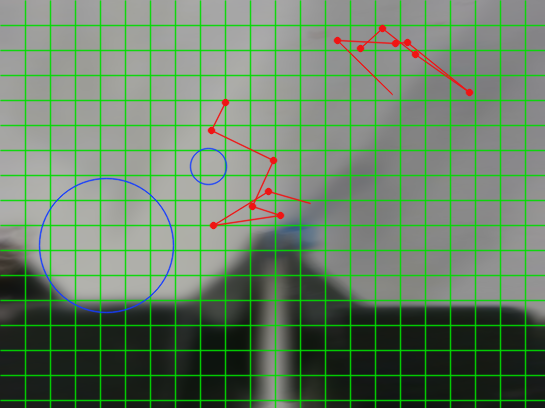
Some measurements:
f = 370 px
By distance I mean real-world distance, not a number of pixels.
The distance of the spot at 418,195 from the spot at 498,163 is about 42 mm.
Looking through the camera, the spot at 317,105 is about 202 mm away.
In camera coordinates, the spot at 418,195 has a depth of 196 mm.
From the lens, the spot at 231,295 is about 86 mm away.
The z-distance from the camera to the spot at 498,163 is 183 mm.
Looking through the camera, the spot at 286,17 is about 198 mm away.
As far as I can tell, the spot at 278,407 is 243 mm from the camera.
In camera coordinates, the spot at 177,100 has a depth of 223 mm.
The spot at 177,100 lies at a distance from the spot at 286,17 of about 80 mm.
